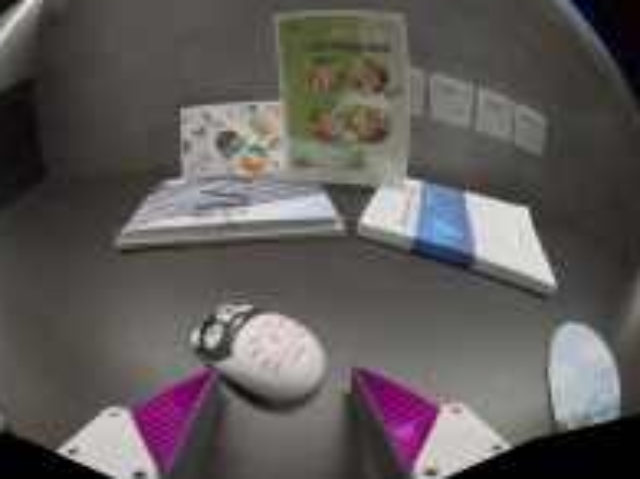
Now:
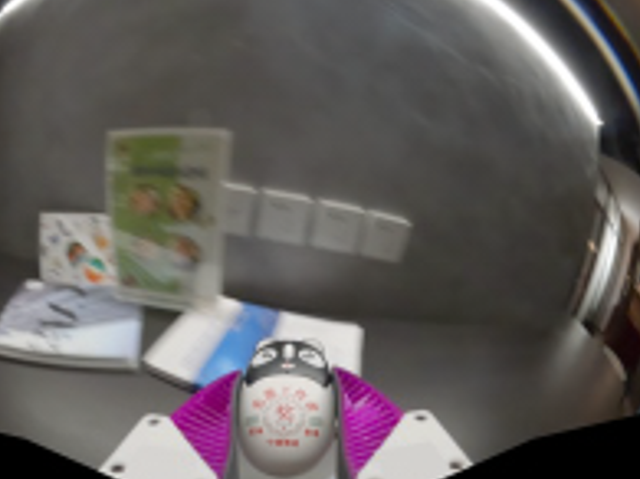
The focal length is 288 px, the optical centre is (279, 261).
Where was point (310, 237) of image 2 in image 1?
[474, 122]
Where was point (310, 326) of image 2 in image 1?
[490, 204]
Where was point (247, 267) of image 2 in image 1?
[421, 149]
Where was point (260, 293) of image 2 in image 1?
[433, 177]
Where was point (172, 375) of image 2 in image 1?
[392, 236]
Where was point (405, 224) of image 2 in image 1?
[542, 121]
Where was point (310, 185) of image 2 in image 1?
[468, 74]
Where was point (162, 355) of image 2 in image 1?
[375, 217]
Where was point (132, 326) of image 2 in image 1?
[323, 198]
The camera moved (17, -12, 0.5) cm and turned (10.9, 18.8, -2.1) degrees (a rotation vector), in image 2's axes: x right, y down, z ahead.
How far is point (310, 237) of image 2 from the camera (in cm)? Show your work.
In image 1: (474, 122)
Lens distortion: too large to triangulate
Depth by eye ≈ 54.6 cm
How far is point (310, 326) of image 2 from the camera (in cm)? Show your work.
In image 1: (490, 204)
Lens distortion: too large to triangulate
Depth by eye ≈ 50.5 cm
